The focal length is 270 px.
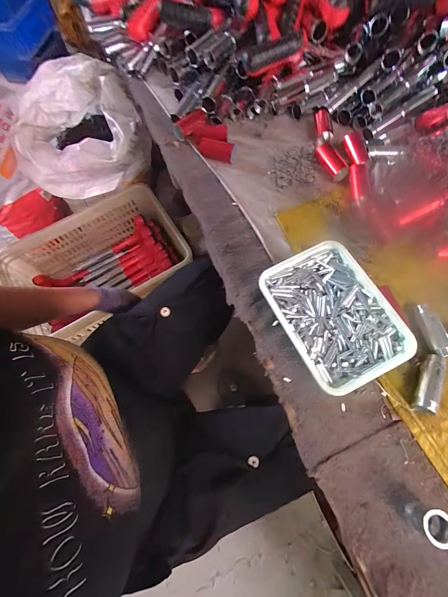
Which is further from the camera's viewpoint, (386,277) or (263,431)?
(263,431)

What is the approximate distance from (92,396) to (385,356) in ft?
1.08

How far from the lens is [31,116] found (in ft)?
2.72

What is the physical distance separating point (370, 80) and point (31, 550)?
74.0 cm

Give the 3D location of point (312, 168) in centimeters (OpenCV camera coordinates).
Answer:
(15.4, -22.7, 46.2)

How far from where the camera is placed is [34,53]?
1669 millimetres

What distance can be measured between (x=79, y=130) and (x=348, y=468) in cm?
133.5

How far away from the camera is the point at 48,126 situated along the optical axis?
32.64 inches

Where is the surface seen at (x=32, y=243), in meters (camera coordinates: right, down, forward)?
(-0.628, -0.181, 0.873)

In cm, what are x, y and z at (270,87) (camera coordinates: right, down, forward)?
(8.9, -40.8, 51.3)

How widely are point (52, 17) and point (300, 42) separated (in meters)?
2.33

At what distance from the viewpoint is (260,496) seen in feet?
1.33

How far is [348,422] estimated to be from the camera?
0.32 meters

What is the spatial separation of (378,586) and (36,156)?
1.09m

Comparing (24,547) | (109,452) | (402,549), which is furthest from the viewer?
(402,549)

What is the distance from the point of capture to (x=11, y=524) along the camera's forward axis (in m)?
0.17

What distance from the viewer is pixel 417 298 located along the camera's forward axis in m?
0.38

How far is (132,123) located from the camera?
748 mm

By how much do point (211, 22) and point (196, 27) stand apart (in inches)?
2.18

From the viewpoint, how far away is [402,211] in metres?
0.41

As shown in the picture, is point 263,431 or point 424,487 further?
point 263,431

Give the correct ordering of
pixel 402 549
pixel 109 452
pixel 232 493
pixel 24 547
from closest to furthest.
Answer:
1. pixel 24 547
2. pixel 109 452
3. pixel 402 549
4. pixel 232 493

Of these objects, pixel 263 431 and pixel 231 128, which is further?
pixel 231 128
